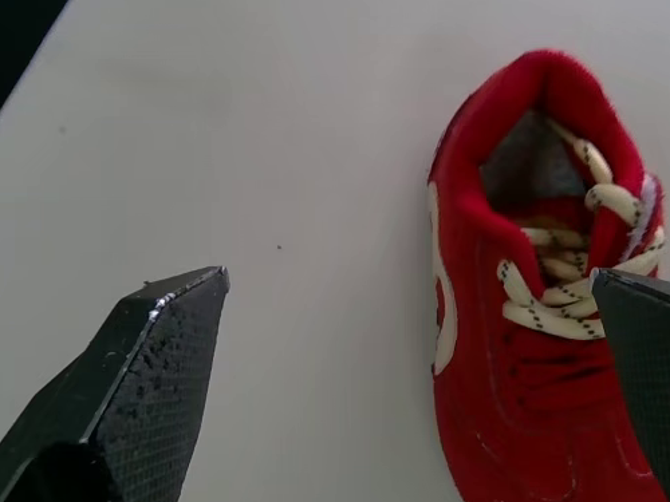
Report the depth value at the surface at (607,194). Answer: ~5.5 in
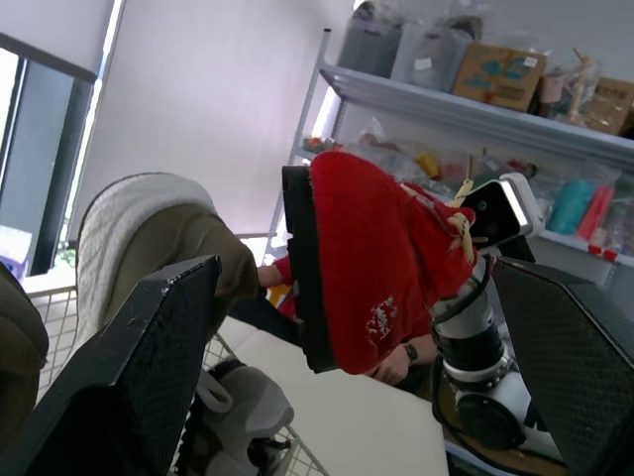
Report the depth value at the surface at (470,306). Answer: ~13.7 in
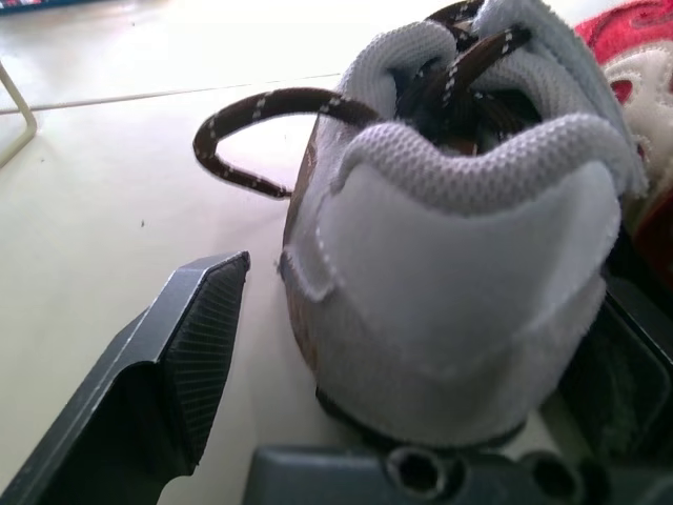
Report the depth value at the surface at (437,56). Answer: ~2.9 in
